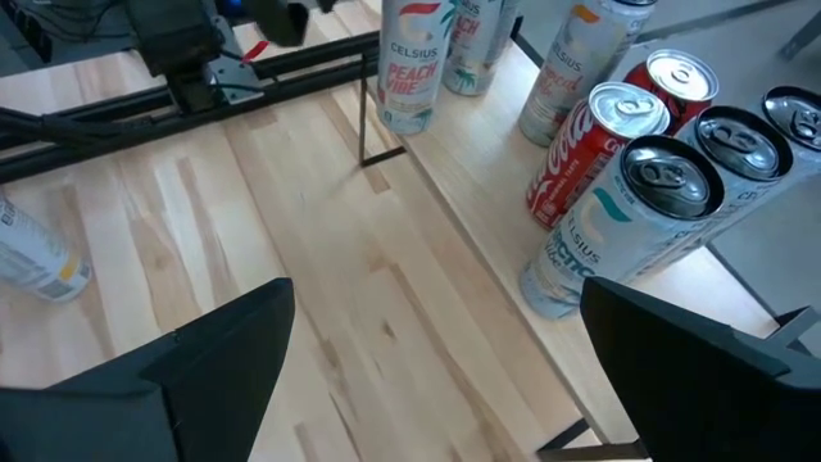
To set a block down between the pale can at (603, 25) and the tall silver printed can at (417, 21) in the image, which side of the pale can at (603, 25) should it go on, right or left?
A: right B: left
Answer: B
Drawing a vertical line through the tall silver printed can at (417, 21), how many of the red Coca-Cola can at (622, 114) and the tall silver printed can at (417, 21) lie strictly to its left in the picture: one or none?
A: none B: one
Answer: A
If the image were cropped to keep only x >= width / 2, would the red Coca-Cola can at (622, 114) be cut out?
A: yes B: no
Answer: B
